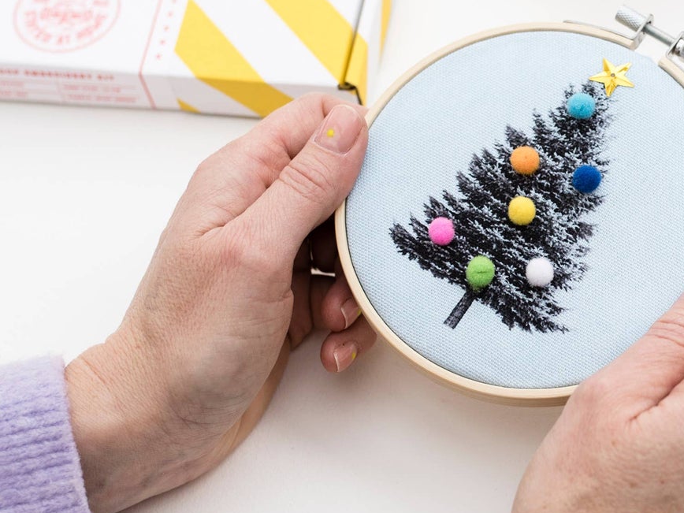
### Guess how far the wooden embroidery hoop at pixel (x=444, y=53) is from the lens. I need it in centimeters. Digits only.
59.0

